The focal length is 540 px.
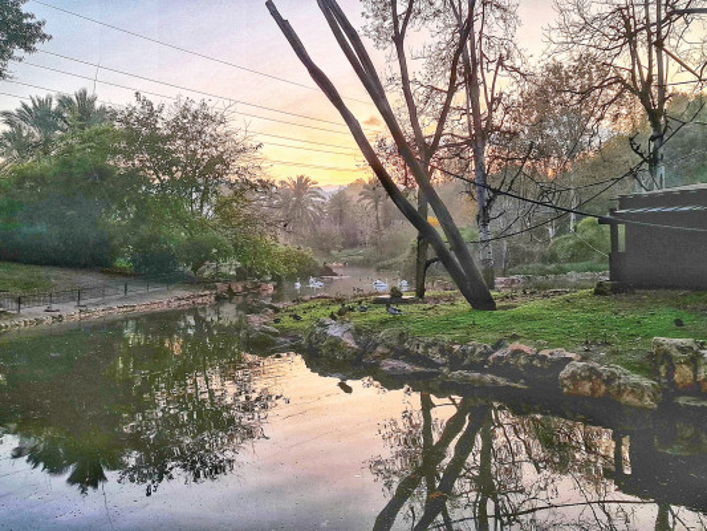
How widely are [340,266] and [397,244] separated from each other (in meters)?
7.97

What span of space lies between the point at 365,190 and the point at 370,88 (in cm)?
5895

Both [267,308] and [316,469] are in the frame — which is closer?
[316,469]

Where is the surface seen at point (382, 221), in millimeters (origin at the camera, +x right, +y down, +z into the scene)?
(4120, -6199, 74931)

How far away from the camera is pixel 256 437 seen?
291 inches

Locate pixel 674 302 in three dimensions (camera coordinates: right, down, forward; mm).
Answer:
(6932, 787, 11463)

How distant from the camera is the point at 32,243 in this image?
116 feet

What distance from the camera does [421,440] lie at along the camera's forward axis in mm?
7124

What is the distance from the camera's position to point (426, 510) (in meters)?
5.17

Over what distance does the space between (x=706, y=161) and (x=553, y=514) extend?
139ft

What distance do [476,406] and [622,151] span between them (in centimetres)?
3894

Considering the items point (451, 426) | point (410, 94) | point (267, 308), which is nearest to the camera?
point (451, 426)

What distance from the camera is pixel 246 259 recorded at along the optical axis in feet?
126

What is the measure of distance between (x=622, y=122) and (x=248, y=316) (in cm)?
2162

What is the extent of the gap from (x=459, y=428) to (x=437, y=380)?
2740mm

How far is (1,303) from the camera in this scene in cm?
2393

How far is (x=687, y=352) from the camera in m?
8.04

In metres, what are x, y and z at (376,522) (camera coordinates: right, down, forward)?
(0.21, 2.38, 4.99)

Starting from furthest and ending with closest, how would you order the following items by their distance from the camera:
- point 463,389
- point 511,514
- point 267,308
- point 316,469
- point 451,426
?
point 267,308
point 463,389
point 451,426
point 316,469
point 511,514

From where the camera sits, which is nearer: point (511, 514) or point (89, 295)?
point (511, 514)

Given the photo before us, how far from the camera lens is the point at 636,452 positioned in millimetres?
6362

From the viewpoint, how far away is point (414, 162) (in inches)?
508

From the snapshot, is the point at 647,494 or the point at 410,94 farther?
the point at 410,94
